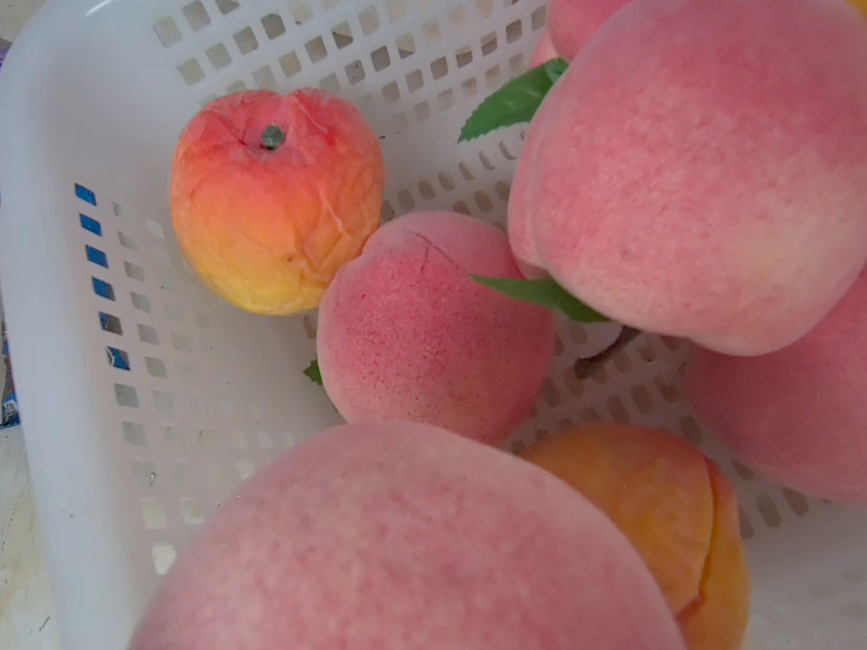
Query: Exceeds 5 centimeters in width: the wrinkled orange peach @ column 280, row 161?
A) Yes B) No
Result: A
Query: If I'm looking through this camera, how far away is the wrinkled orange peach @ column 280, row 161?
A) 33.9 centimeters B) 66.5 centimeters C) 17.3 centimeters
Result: C
